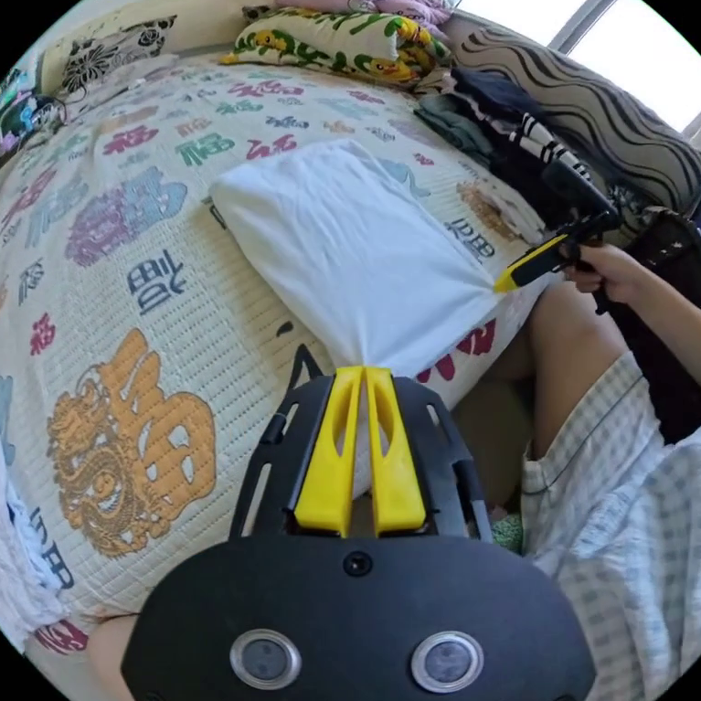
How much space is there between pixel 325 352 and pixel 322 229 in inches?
4.52

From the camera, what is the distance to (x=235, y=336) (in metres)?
0.20

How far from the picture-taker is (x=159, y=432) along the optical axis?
0.16 metres

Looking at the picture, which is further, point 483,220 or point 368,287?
point 483,220

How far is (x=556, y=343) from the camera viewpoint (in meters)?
0.30

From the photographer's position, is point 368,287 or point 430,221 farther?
point 430,221

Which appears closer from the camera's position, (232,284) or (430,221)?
(232,284)

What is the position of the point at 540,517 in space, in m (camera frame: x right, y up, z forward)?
(0.202, -0.177, 0.190)

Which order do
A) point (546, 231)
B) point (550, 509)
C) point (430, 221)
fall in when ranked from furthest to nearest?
point (546, 231), point (430, 221), point (550, 509)

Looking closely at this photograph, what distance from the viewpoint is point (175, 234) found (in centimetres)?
21.7

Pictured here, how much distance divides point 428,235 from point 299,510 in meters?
0.29

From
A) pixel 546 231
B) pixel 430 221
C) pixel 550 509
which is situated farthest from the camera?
pixel 546 231

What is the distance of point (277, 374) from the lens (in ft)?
0.65

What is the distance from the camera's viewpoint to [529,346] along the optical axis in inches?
14.29

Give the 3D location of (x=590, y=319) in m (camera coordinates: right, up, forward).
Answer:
(0.344, 0.050, 0.268)

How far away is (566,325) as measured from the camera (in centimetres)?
29.4

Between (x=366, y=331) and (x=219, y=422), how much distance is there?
136 mm

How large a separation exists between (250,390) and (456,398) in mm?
203

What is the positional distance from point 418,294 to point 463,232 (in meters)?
0.18

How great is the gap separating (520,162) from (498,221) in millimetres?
124

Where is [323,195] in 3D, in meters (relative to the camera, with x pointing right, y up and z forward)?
(-0.030, 0.162, 0.240)

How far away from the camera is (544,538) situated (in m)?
0.17

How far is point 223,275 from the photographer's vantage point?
21.6 centimetres
